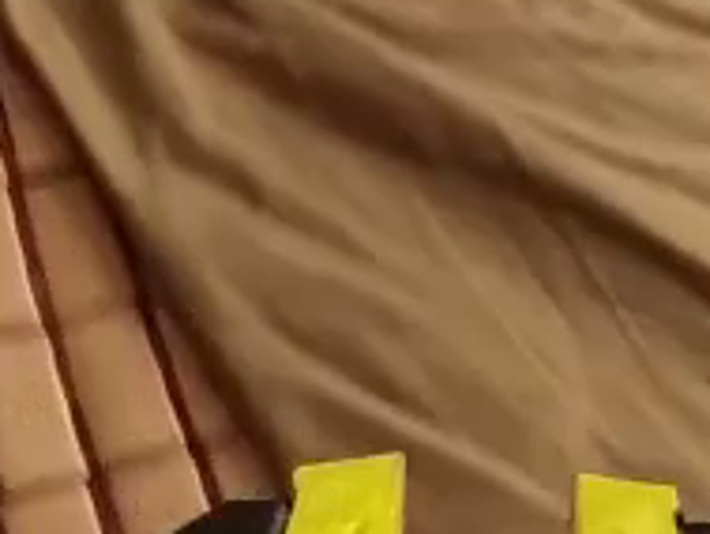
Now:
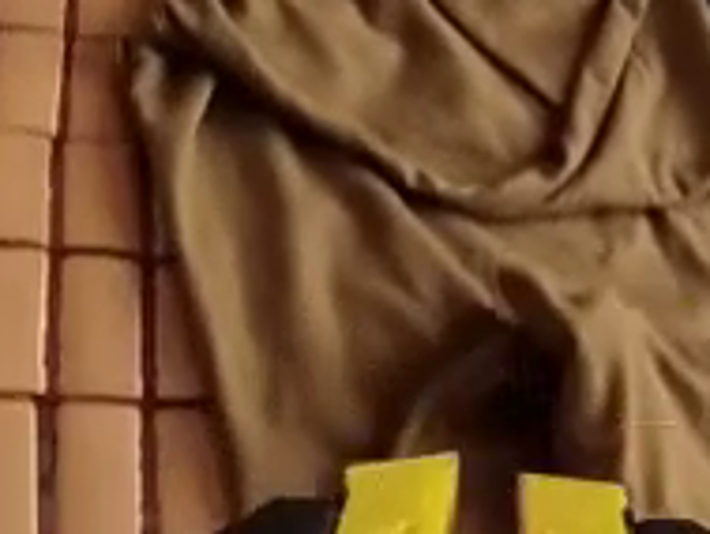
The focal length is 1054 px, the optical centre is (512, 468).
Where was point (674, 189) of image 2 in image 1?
out of view
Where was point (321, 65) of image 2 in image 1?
out of view
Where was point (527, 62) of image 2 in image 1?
out of view
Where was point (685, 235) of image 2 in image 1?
out of view
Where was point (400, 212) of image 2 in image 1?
out of view
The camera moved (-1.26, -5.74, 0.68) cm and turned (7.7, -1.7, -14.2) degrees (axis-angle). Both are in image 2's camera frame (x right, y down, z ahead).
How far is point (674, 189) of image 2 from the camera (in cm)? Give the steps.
In image 1: out of view, so can't triangulate
Depth: about 40.8 cm
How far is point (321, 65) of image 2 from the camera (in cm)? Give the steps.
In image 1: out of view, so can't triangulate
Depth: about 35.4 cm
